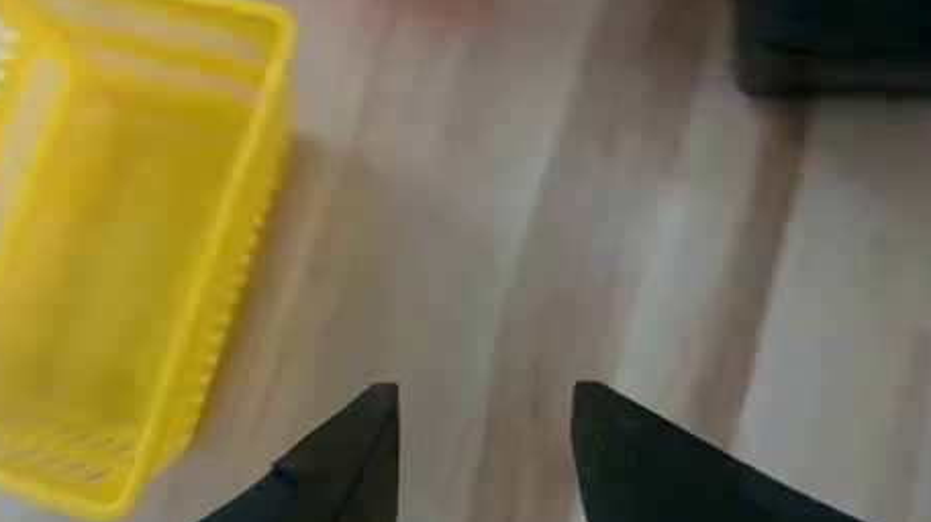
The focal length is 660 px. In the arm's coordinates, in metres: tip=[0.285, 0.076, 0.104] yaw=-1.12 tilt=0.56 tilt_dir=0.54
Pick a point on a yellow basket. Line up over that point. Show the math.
Yellow basket: at (5, 339)
Spot straight below the gripper: (485, 431)
Offset right in the image ≈ -0.178 m
Offset up in the image ≈ 0.034 m
Image right, in the arm's axes = (cos(yaw), sin(yaw)) = (cos(-1.12), sin(-1.12)) = (0.436, -0.900)
Image up, in the arm's axes = (-sin(yaw), cos(yaw)) = (0.900, 0.436)
Move = offset right × image right + offset up × image up = -0.178 × (0.436, -0.900) + 0.034 × (0.900, 0.436) = (-0.047, 0.175) m
Target = tip + move = (0.285, 0.076) + (-0.047, 0.175) = (0.238, 0.251) m
Length of the move = √((-0.047)² + 0.175²) = 0.181 m
Already lined up (within 0.02 m)? 0.181 ≥ 0.02, so no
